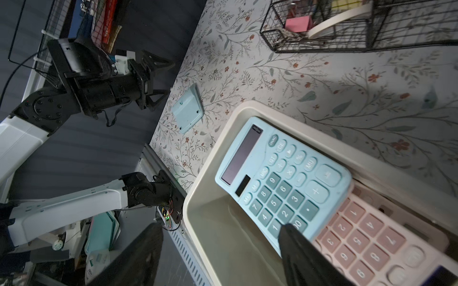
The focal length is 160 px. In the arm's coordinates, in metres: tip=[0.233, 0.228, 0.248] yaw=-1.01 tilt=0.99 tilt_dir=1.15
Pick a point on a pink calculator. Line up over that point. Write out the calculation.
Pink calculator: pixel (366, 238)
Spot straight below the gripper: (294, 213)
Gap right in the picture ~ 0.062 m
Gap up in the picture ~ -0.021 m
Picture right, in the arm's axes = (cos(yaw), sin(yaw)) = (cos(-1.01), sin(-1.01)) = (0.532, -0.847)
Picture up, in the arm's axes = (-sin(yaw), cos(yaw)) = (0.847, 0.532)
Move = gap right * picture right + gap up * picture up = 0.062 * (0.532, -0.847) + (-0.021) * (0.847, 0.532) = (0.015, -0.064) m
Target = tip + move = (0.233, 0.228) + (0.015, -0.064) = (0.248, 0.164) m
Length of the move = sqrt(0.015**2 + (-0.064)**2) = 0.066 m
Lined up already (within 0.02 m)? 0.066 >= 0.02, so no
